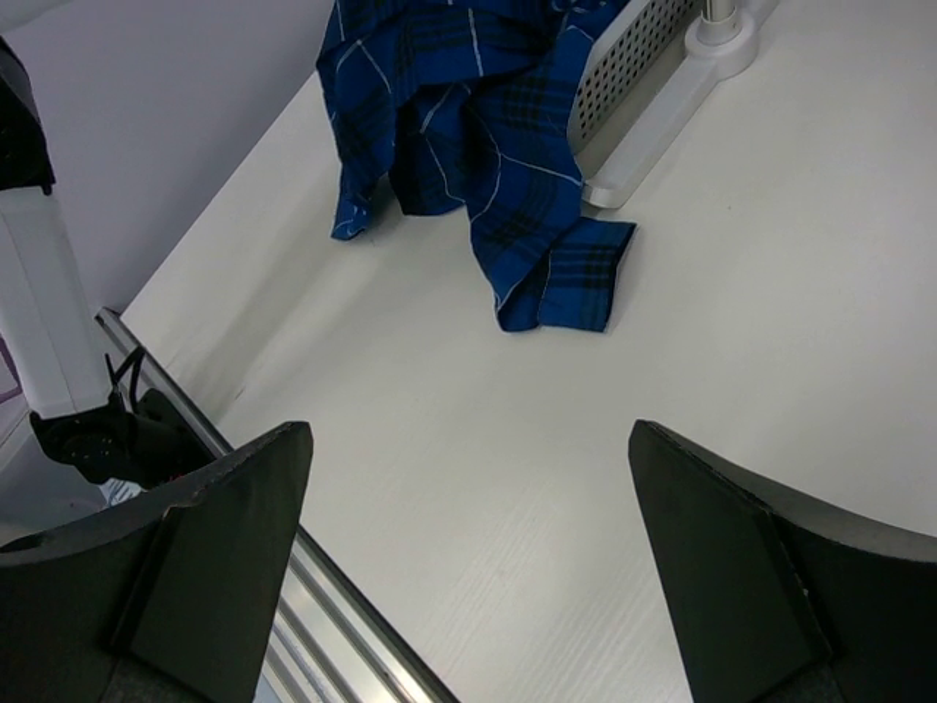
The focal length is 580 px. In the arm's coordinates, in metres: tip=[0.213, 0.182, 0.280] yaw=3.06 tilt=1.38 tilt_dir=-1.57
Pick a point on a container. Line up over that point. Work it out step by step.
Container: pixel (633, 54)
Spot straight below the gripper: (647, 566)
Offset right in the image ≈ 0.058 m, ignoring height (the point only appears left of the landing spot because of the viewpoint)
Offset up in the image ≈ 0.386 m
Image right, in the arm's axes = (cos(yaw), sin(yaw)) = (cos(3.06), sin(3.06)) = (-0.997, 0.082)
Image up, in the arm's axes = (-sin(yaw), cos(yaw)) = (-0.082, -0.997)
Move = offset right × image right + offset up × image up = 0.058 × (-0.997, 0.082) + 0.386 × (-0.082, -0.997) = (-0.089, -0.380) m
New position = tip + move = (0.213, 0.182) + (-0.089, -0.380) = (0.124, -0.198) m
Length of the move = √((-0.089)² + (-0.380)²) = 0.390 m
Lined up before moving (within 0.02 m)? 0.390 ≥ 0.02, so no
